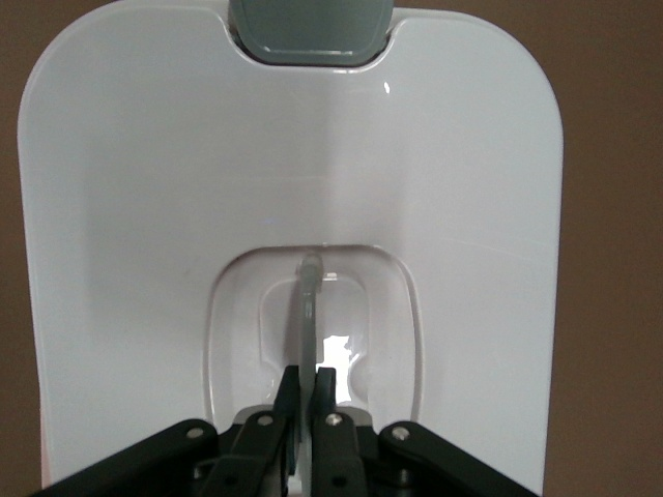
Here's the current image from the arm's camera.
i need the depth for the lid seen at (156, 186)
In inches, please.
7.1

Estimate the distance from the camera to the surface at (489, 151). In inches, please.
7.3

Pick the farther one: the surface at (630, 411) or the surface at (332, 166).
surface at (630, 411)

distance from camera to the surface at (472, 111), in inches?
7.2

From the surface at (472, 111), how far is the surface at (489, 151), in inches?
0.8

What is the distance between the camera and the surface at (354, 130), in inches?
7.2

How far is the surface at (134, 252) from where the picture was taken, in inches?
7.2

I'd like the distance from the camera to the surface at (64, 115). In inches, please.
6.7

